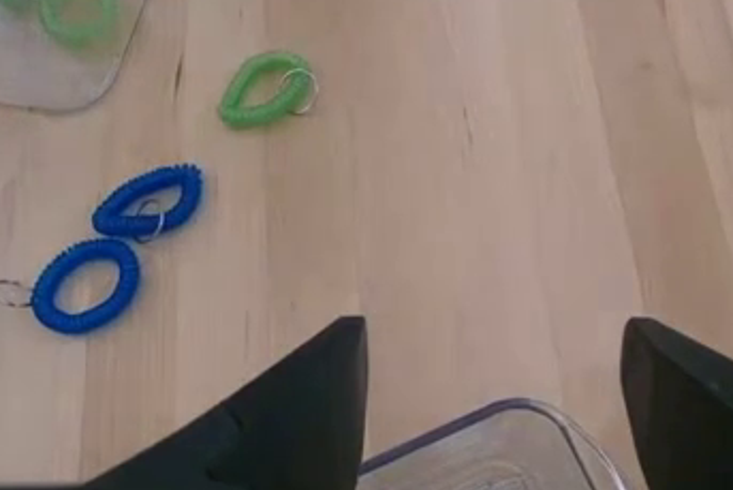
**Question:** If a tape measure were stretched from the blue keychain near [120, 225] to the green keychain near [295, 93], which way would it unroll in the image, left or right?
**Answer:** right

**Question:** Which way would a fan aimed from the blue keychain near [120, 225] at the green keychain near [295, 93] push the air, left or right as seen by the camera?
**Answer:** right

